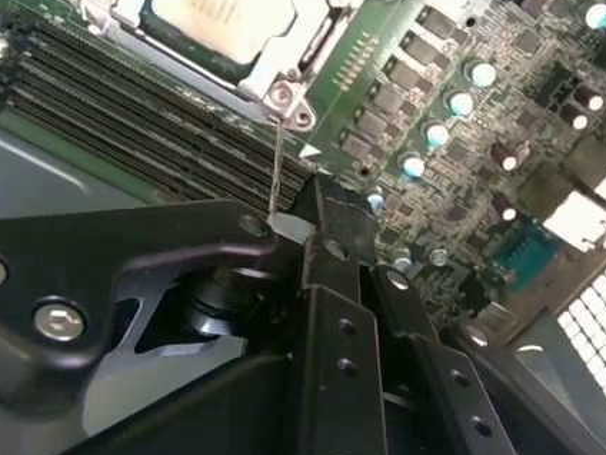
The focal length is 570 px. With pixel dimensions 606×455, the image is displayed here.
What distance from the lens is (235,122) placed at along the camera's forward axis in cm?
21.6

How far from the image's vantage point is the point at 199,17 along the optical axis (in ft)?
0.627

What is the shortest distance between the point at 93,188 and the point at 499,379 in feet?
0.563

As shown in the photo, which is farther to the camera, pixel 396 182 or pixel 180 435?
pixel 396 182

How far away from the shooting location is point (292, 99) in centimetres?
20.7

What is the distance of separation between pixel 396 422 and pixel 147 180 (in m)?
0.166

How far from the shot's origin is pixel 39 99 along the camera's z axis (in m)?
0.209

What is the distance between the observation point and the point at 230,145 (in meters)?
0.219

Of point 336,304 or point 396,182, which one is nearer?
point 336,304

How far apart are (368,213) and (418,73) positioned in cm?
7.7

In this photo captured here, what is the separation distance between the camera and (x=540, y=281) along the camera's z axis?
23.0 centimetres

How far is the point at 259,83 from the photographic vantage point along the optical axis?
0.203 metres

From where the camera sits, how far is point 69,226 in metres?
0.084

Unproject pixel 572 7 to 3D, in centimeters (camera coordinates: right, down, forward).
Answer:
(9.3, -7.6, 19.9)

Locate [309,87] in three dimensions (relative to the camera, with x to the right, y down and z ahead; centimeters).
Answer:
(0.2, -5.1, 21.1)

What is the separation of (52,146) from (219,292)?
0.480ft

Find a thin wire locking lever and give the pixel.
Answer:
(277, 158)
